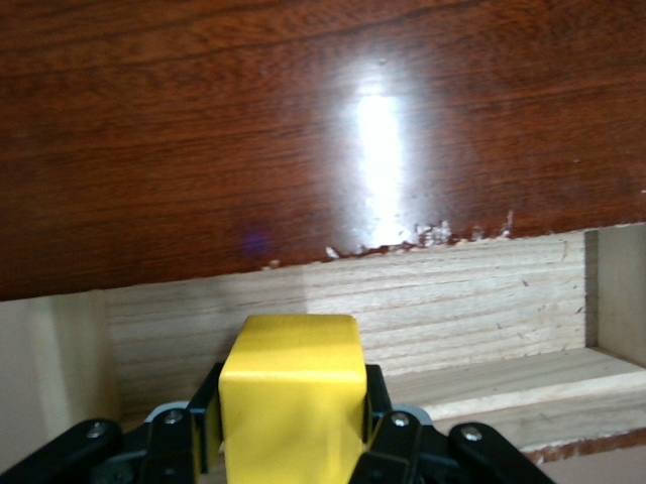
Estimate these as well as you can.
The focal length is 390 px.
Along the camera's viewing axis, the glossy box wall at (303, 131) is 5 inches out.
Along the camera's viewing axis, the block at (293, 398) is 5 inches out.
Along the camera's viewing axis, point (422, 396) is 8 inches out.
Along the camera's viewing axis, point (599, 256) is 10 inches out.
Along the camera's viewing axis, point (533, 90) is 6 inches out.
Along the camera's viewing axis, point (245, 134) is 5 inches out.
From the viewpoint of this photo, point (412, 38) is 6 inches away.
